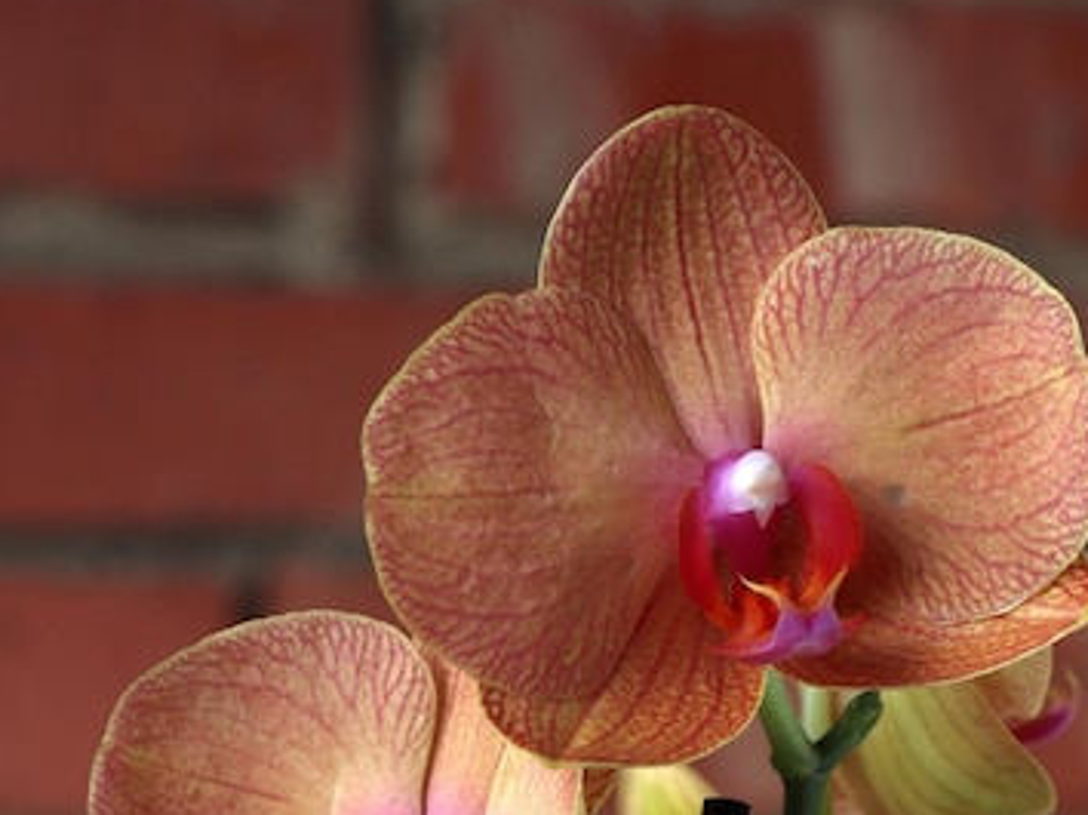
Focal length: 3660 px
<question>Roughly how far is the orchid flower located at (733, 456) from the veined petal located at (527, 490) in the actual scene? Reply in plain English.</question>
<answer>Straight-line distance, the orchid flower located at (733, 456) to the veined petal located at (527, 490): 3.2 cm.</answer>
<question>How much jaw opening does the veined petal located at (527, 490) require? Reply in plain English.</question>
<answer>To fit around the veined petal located at (527, 490), the fingers should spread 4.8 cm.</answer>
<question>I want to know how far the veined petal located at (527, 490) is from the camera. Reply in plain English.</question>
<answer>Measured from the camera, the veined petal located at (527, 490) is 43.9 cm away.</answer>
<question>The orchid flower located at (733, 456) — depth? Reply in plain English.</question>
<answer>Along the camera's viewing axis, the orchid flower located at (733, 456) is 45.6 cm out.</answer>
